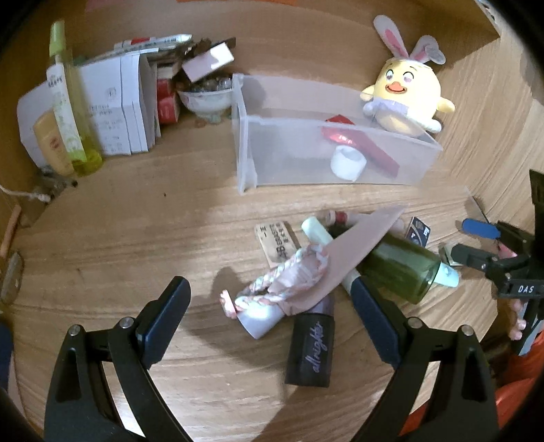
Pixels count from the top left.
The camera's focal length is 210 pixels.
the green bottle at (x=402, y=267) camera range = 12.7 centimeters
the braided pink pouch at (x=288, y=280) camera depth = 11.8 centimeters
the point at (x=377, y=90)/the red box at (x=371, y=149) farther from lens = the point at (x=377, y=90)
